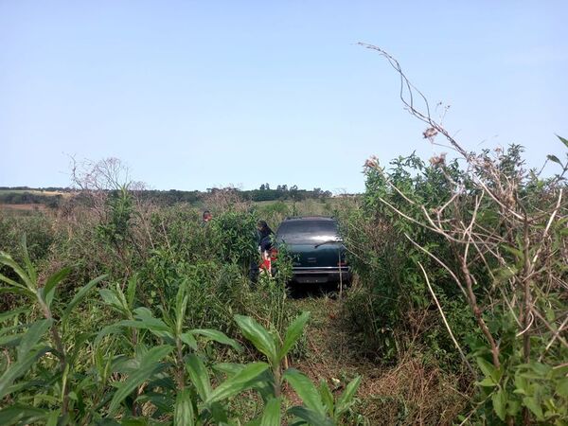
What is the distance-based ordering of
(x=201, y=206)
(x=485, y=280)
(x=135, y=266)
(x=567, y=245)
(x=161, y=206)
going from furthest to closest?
(x=201, y=206) → (x=161, y=206) → (x=135, y=266) → (x=485, y=280) → (x=567, y=245)

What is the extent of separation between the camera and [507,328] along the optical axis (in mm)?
1650

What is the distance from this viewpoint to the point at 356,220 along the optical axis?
675cm

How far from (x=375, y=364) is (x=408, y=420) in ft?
4.65

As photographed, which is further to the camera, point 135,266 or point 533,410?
point 135,266

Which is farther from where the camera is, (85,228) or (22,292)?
(85,228)

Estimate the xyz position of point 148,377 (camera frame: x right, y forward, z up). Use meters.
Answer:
(-0.42, 1.40, -0.50)

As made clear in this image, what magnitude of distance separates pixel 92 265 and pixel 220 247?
206 cm

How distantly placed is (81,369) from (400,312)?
131 inches

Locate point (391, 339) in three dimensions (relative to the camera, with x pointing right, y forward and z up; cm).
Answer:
(125, 532, -147)

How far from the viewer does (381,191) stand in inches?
210

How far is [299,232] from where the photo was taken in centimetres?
1014

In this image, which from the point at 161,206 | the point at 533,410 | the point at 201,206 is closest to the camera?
the point at 533,410

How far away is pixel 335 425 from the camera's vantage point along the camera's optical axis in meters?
1.48

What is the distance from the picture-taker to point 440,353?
483 cm

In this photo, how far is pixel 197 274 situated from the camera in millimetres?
5898

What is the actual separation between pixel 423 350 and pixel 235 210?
447 centimetres

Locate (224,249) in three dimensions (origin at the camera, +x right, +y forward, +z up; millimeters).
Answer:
(-938, 7258, -578)

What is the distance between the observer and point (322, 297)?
952 cm

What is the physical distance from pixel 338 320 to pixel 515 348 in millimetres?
5600

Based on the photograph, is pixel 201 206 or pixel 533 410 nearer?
pixel 533 410

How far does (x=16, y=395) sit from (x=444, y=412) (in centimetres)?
333

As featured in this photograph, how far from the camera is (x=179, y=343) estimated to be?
1.56 metres
